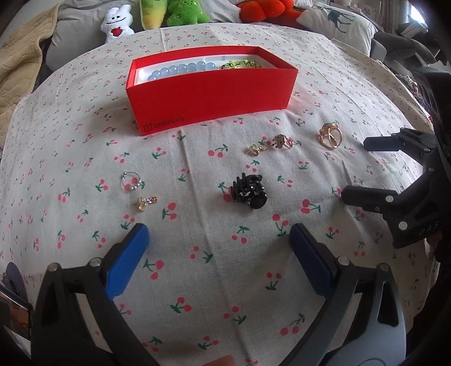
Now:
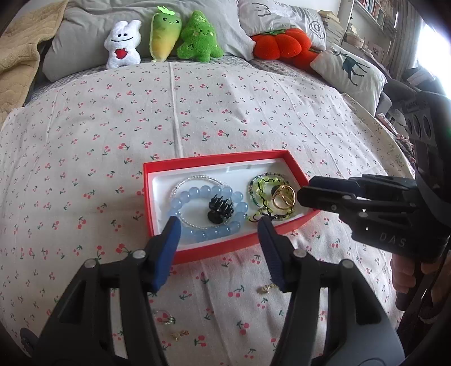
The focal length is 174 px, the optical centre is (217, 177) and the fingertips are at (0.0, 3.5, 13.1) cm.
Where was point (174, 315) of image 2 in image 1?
[144, 178]
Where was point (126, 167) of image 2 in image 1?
[122, 87]
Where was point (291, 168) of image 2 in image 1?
[267, 59]
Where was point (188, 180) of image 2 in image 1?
[170, 67]
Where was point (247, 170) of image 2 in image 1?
[224, 60]
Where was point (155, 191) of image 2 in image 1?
[141, 77]
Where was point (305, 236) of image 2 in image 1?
[295, 112]
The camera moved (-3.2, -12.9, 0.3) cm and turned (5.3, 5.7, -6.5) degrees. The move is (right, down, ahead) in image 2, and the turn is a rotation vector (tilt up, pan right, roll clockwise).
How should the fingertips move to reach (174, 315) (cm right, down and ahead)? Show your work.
Match in image 1: (144, 178)
Lens distortion: too large to triangulate
Estimated depth ≈ 12.4 cm
Right of the camera ≈ -4.2 cm
Down from the camera ≈ 13.2 cm
Offset = (right, down, depth) − fingertips = (-4.2, 13.2, 12.4) − (0.0, 3.5, 13.1) = (-4.2, 9.7, -0.7) cm
Would closing now pinch that exact spot? no
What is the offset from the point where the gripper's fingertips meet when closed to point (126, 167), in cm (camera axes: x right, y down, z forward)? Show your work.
Match in image 1: (122, 87)
Lens distortion: too large to triangulate
Estimated depth ≈ 21.4 cm
Right of the camera ≈ -12.6 cm
Down from the camera ≈ -1.3 cm
Offset = (right, down, depth) − fingertips = (-12.6, -1.3, 21.4) − (0.0, 3.5, 13.1) = (-12.6, -4.8, 8.3) cm
Would closing now pinch that exact spot? no
